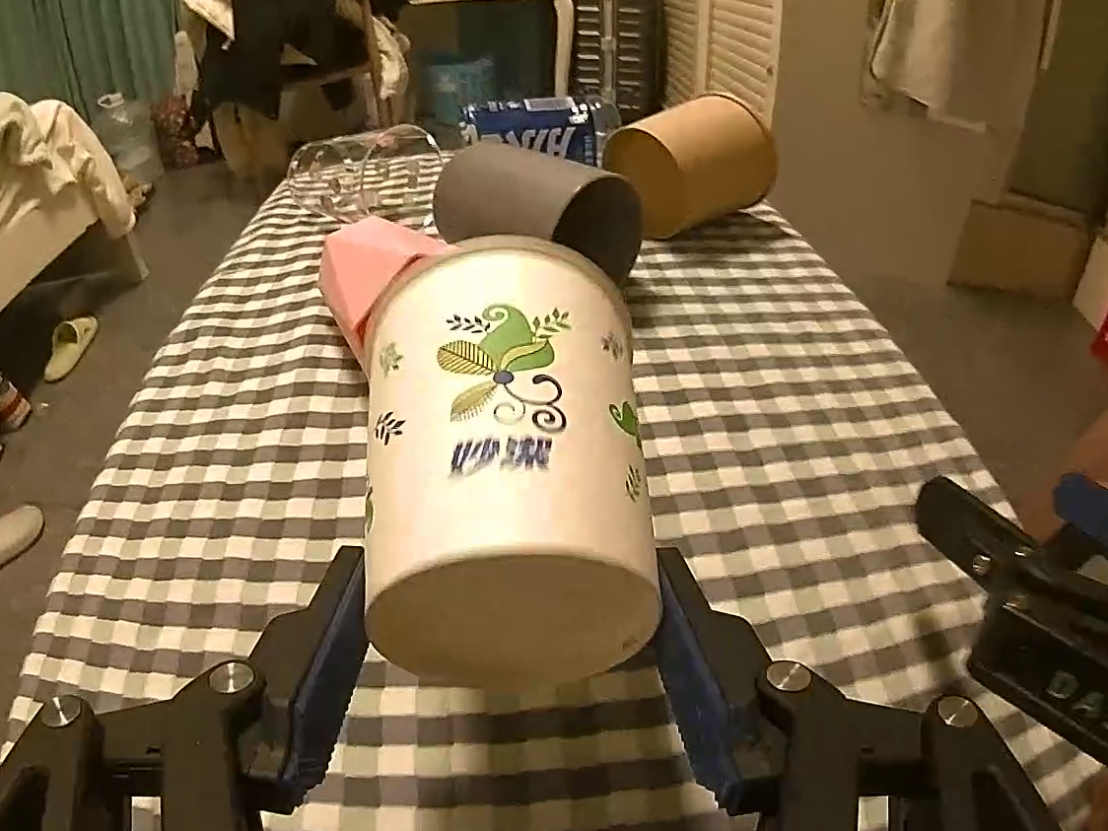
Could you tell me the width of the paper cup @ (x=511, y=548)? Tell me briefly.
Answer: The paper cup @ (x=511, y=548) is roughly 4.9 cm across.
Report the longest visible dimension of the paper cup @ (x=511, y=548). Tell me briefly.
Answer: A ruler laid along the paper cup @ (x=511, y=548) would read about 9.1 cm.
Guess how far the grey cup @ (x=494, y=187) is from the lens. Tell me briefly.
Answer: Along the camera's viewing axis, the grey cup @ (x=494, y=187) is 28.6 cm out.
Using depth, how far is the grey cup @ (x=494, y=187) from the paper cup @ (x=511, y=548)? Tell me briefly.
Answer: The distance separating the grey cup @ (x=494, y=187) and the paper cup @ (x=511, y=548) is roughly 23.8 cm.
